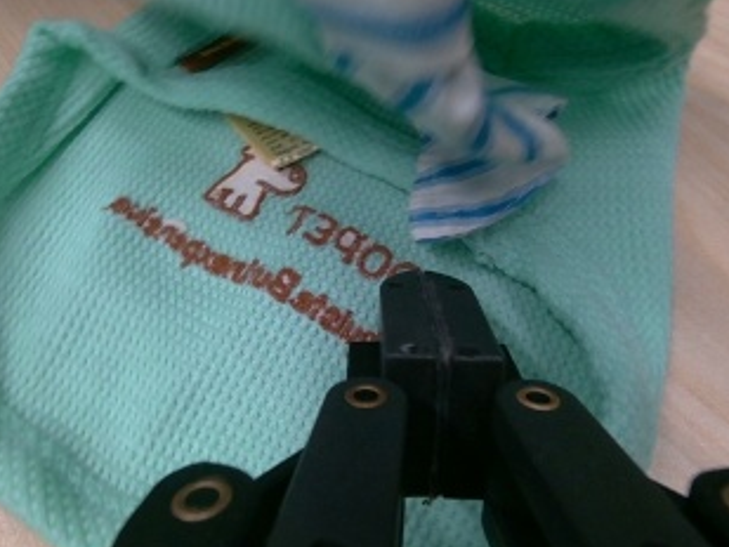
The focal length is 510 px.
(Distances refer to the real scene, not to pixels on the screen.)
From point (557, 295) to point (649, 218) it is 3 centimetres.
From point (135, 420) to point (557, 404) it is 7 centimetres.
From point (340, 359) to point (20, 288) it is 7 centimetres.
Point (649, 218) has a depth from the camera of 11 centimetres.
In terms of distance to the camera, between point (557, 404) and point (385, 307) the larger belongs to point (385, 307).
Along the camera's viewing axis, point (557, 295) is 9 centimetres out.
